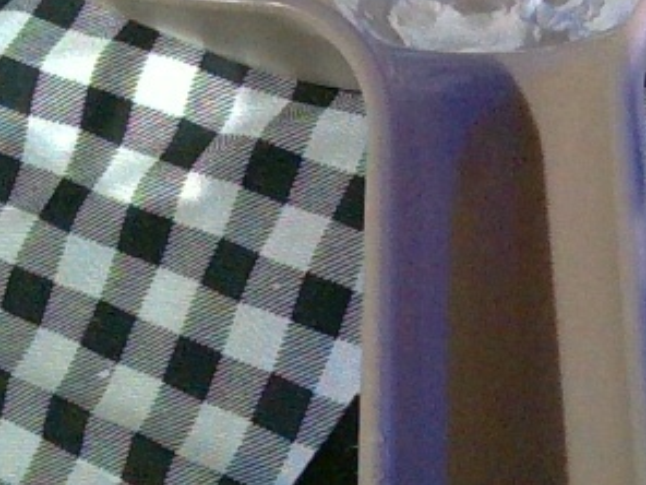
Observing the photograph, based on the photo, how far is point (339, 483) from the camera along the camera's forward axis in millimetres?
84

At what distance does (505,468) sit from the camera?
0.276 feet

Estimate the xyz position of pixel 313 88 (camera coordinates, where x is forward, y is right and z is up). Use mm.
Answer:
(169, -2, 30)

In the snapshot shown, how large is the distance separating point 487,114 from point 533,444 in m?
0.036

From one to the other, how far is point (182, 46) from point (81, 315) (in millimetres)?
57

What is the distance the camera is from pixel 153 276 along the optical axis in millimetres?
174

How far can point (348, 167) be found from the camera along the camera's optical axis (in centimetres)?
16.5

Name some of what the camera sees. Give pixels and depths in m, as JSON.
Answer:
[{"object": "dustpan handle", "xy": [516, 363], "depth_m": 0.087}]

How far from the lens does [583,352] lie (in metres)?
0.082

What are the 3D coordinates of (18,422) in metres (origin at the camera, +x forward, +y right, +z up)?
(0.180, -0.060, -0.036)

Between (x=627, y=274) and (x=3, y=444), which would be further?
(x=3, y=444)

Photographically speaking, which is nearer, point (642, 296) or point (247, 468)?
point (642, 296)

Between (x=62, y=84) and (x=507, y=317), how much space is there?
127 mm

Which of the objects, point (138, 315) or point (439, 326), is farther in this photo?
point (138, 315)

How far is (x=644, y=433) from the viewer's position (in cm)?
7.1

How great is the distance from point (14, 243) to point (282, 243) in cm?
5.9

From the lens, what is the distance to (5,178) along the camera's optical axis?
0.188 metres

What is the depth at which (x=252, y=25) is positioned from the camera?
0.326 ft
